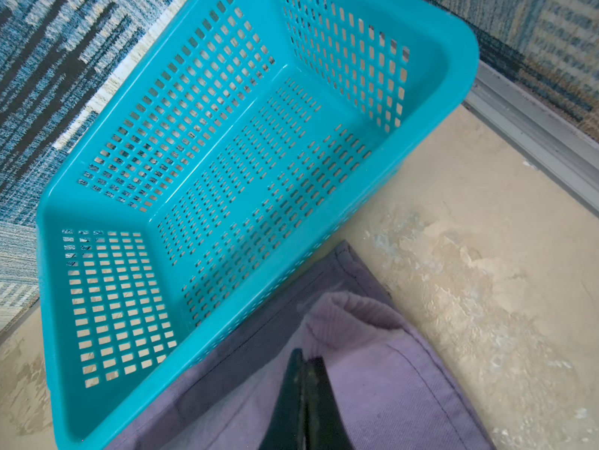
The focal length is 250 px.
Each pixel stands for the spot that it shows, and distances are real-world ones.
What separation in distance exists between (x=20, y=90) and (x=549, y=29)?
0.488 metres

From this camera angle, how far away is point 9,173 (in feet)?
1.052

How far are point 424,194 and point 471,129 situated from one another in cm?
6.2

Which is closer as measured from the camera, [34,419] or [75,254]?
[75,254]

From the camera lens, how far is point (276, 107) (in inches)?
11.95

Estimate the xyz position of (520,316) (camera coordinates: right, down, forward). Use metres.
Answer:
(0.150, 0.058, 0.168)

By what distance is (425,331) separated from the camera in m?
0.190

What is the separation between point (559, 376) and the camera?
15.4 cm

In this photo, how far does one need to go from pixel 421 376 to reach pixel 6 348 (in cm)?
67.7

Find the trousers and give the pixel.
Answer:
[397,381]

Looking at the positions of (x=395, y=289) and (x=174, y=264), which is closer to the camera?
(x=395, y=289)

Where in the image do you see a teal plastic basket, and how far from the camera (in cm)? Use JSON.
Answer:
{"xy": [222, 156], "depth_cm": 32.5}

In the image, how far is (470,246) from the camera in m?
0.190

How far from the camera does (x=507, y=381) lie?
0.538ft

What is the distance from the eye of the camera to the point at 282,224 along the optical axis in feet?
0.867

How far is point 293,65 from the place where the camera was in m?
0.300

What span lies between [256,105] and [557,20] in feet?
0.909

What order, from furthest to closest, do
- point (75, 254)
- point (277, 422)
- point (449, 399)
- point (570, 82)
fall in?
point (75, 254) → point (570, 82) → point (449, 399) → point (277, 422)

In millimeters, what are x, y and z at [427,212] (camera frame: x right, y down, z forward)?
(107, -10, 208)
